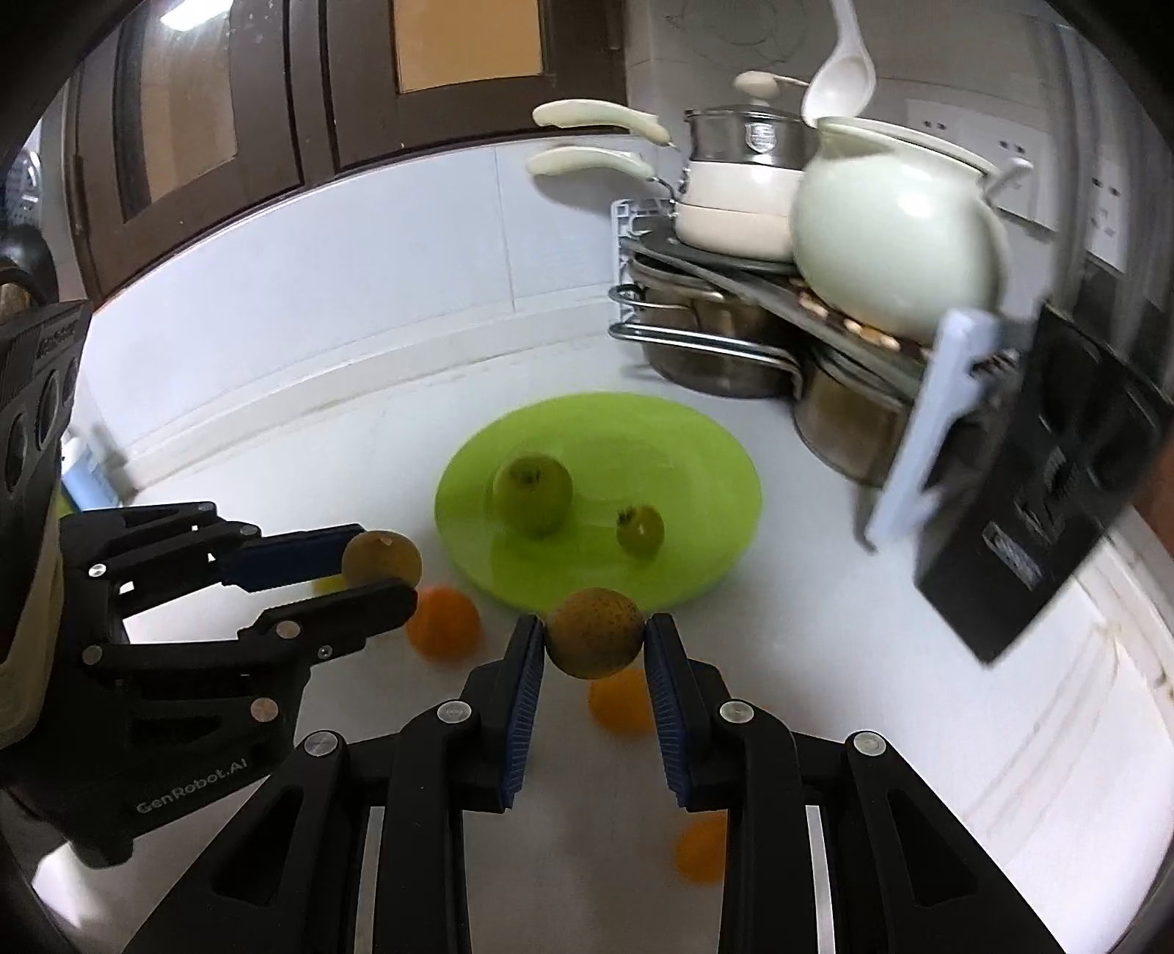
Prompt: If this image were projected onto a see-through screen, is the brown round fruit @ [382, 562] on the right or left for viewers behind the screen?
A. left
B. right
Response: B

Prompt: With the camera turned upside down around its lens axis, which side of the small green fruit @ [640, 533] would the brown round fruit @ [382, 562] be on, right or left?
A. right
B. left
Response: A

